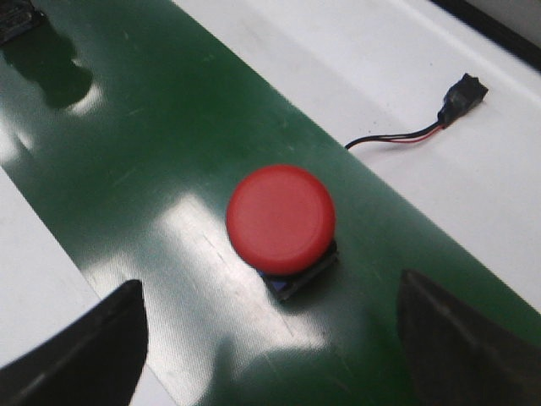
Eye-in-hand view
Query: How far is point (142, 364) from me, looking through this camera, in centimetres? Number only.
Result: 10.9
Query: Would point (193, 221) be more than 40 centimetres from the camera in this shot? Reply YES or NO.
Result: NO
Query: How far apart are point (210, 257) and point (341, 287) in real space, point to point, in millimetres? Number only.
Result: 68
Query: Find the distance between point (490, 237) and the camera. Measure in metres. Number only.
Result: 0.274
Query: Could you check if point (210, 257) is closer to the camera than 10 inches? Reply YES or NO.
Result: YES
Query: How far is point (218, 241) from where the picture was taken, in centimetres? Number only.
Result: 21.7
